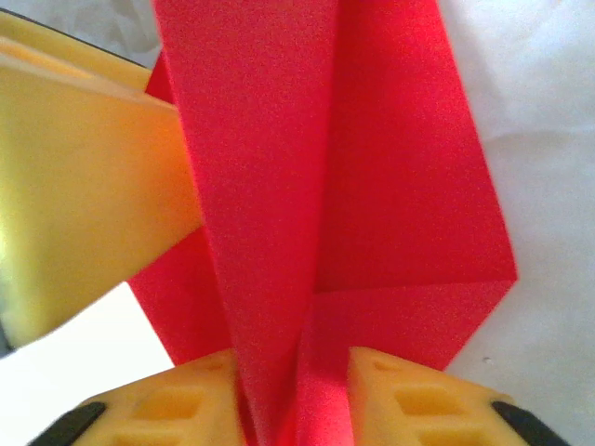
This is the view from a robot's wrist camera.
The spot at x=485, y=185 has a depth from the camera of 85 mm.
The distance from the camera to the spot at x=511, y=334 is 88 mm.
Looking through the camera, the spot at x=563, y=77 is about 77 mm away.
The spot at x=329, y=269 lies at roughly 99 mm from the camera.
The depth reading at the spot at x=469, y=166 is 86 mm.
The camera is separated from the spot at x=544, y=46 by 78 mm.
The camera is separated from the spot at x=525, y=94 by 80 mm.
